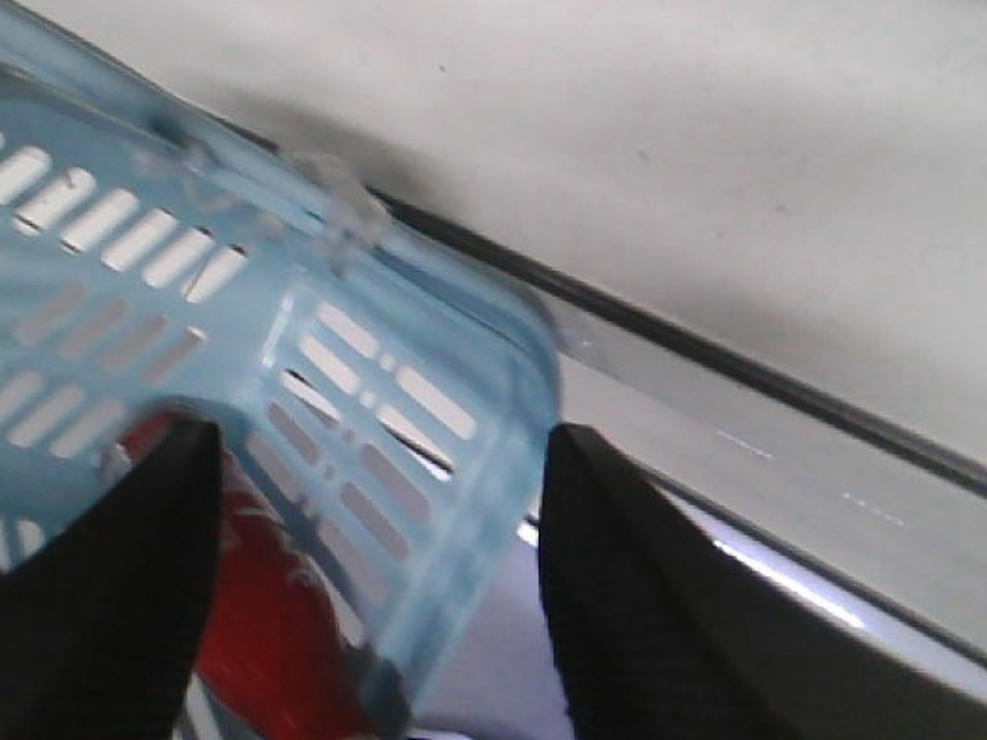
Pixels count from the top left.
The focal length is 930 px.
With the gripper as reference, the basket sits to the left.
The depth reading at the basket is 32.0 cm.
